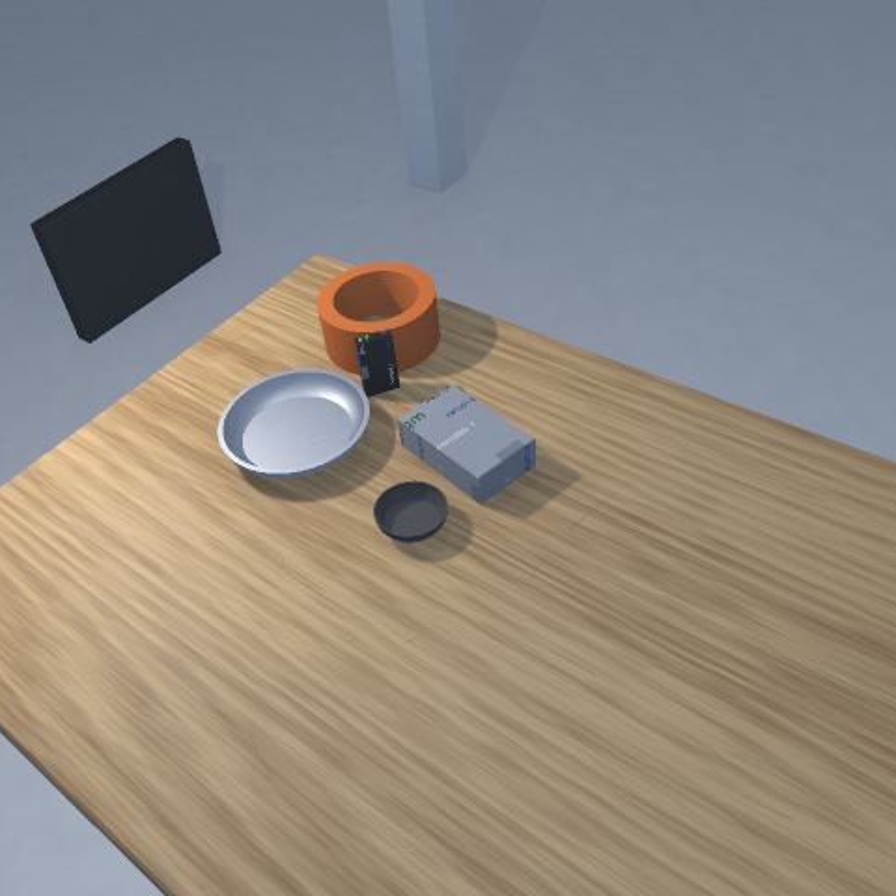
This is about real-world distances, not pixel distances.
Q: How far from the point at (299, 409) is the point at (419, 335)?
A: 12.0 centimeters
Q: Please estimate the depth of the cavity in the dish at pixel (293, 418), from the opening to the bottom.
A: 1.7 centimeters
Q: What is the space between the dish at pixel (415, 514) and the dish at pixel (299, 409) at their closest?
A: 5.0 centimeters
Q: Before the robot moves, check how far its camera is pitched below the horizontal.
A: 44 deg
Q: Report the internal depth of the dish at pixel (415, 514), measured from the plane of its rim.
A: 1.3 centimeters
